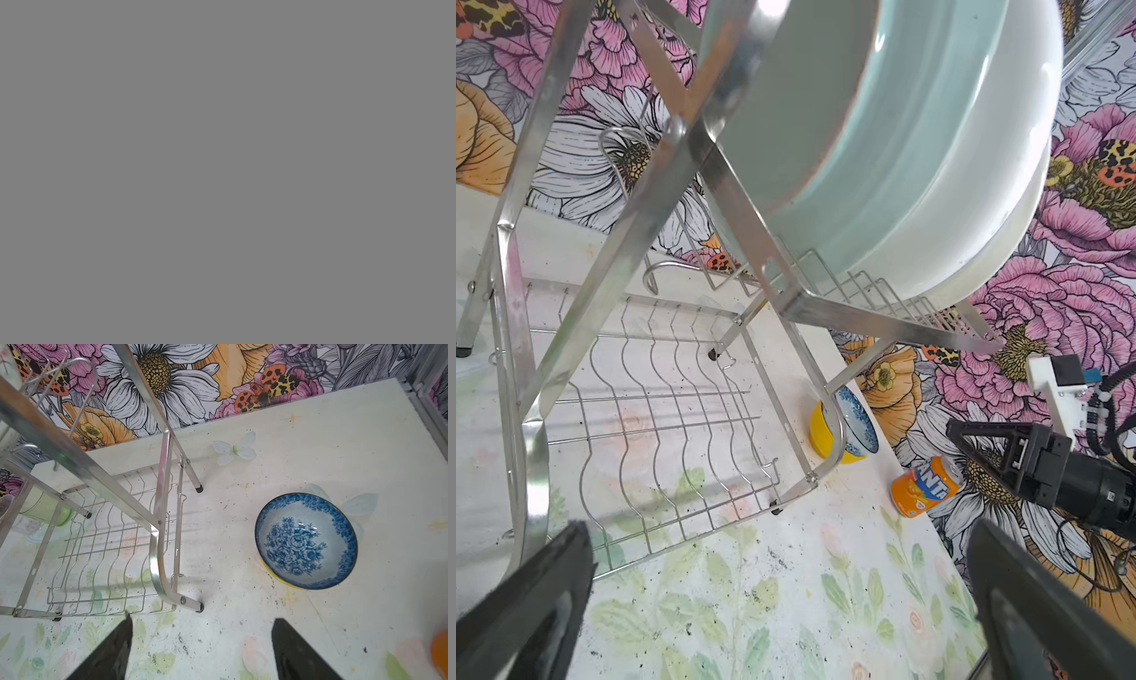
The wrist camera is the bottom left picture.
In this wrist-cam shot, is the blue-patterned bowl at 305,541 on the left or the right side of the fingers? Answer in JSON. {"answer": "right"}
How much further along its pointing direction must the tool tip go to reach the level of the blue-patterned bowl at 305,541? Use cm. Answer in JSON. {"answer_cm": 16.8}
